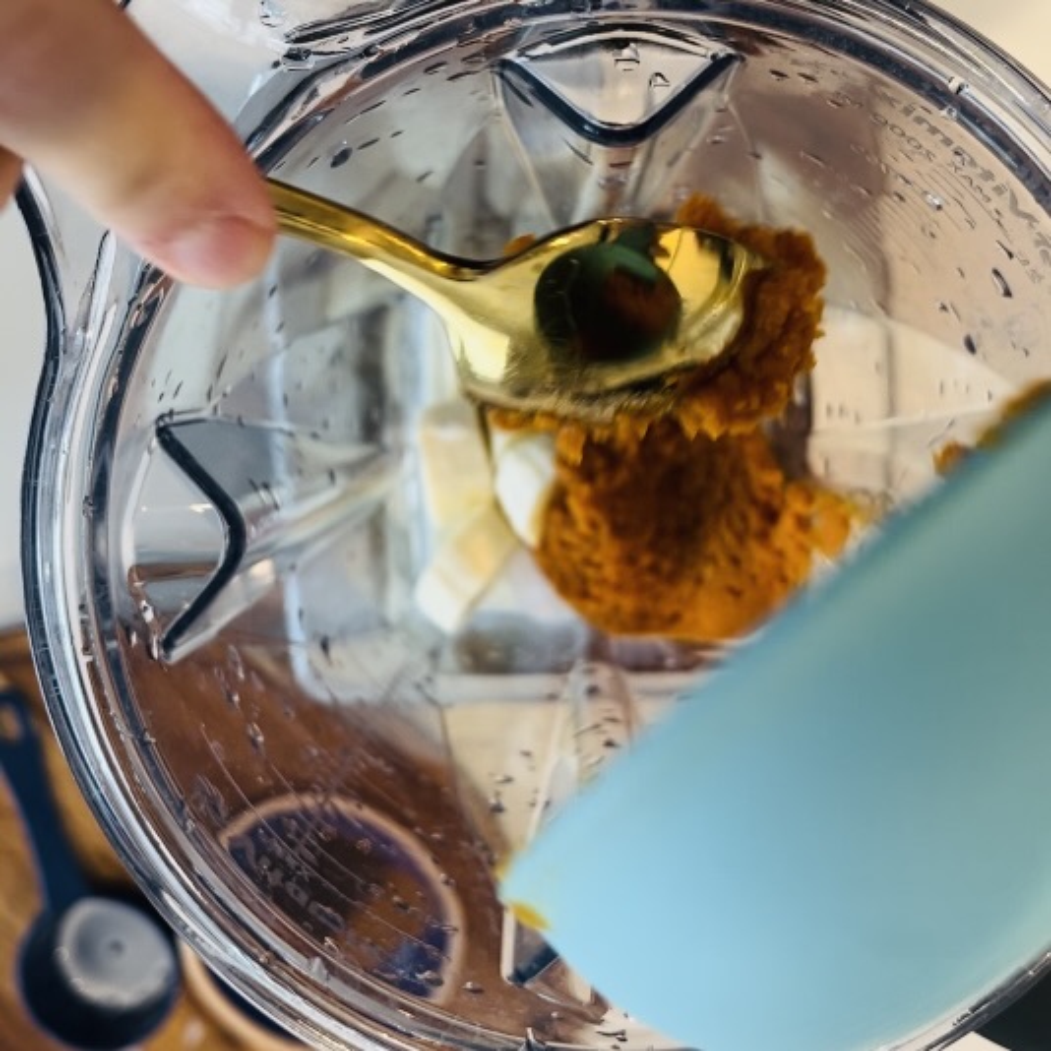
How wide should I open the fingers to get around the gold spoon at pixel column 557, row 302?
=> about 3.0 cm
